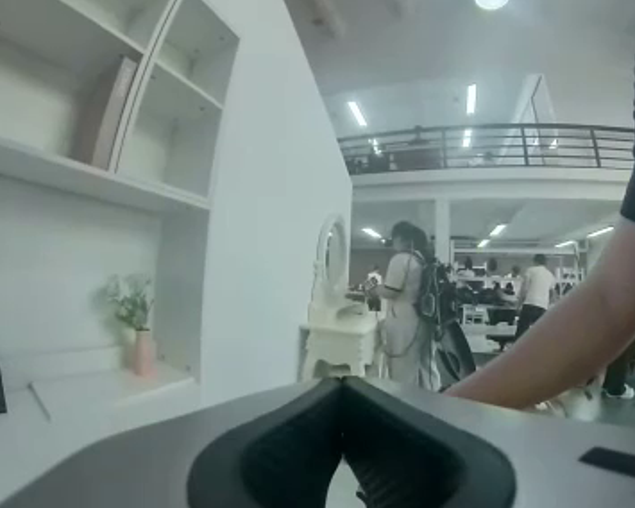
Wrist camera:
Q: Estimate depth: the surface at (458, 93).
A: Approx. 188.0 in
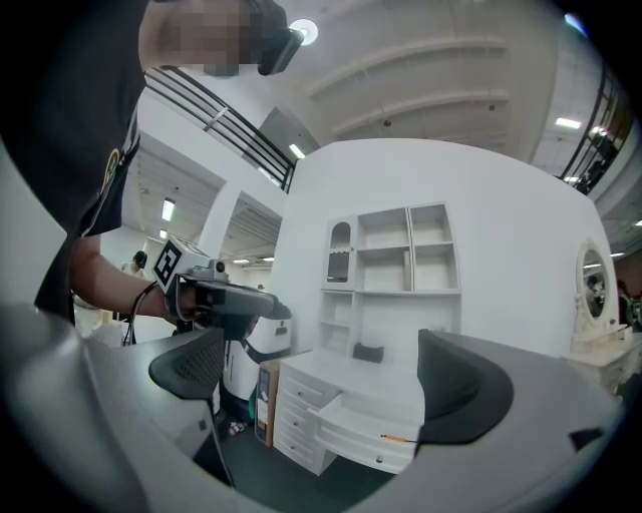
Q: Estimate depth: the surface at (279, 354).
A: Approx. 49.3 in
